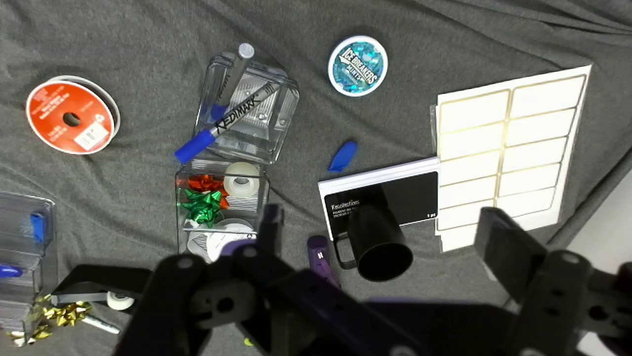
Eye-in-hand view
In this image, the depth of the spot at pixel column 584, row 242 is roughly 0.699 m.
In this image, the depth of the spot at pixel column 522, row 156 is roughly 0.595 m.
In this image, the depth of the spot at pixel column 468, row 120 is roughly 0.548 m.
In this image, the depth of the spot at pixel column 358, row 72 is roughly 0.472 m.
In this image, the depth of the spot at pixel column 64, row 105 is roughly 0.453 m.
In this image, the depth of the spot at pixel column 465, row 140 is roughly 0.567 m.
